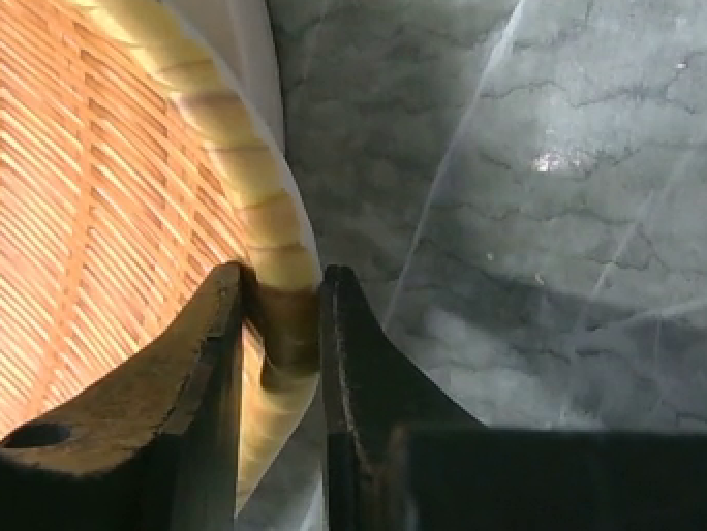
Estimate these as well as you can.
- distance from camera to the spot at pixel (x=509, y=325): 14.6cm
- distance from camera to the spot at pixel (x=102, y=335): 19.8cm
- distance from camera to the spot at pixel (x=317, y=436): 19.7cm
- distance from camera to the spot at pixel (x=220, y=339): 10.5cm
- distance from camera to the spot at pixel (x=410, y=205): 15.4cm
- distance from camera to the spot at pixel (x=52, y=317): 20.7cm
